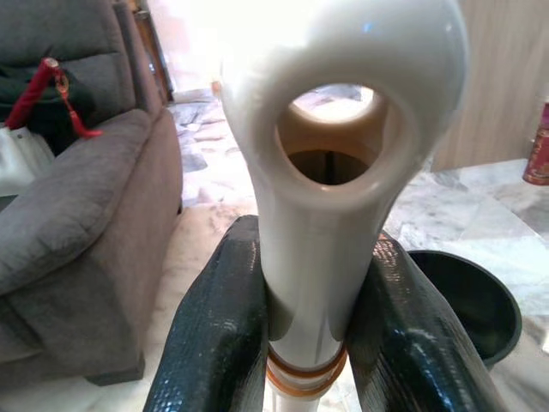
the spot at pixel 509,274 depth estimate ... 40.5in
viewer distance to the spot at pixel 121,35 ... 42.3in
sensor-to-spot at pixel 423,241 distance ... 46.7in
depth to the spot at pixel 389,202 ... 2.4in
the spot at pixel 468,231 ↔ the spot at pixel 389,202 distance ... 51.7in
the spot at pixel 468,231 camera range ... 47.3in
